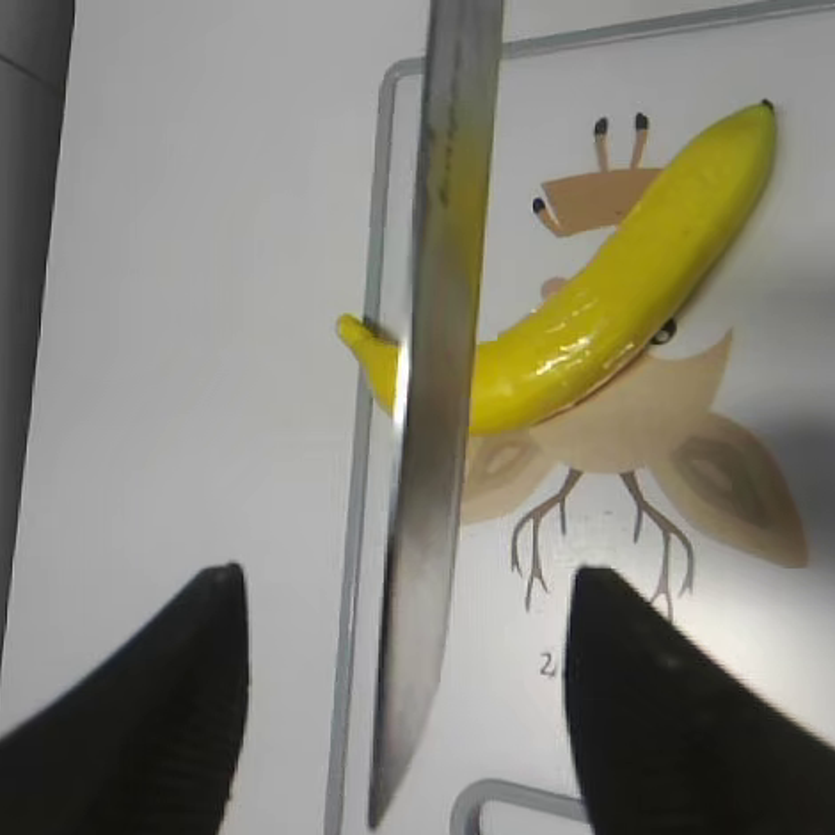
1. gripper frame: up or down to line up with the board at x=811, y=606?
down
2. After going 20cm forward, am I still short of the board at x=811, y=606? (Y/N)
N
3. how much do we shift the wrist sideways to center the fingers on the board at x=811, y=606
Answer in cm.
right 13.9
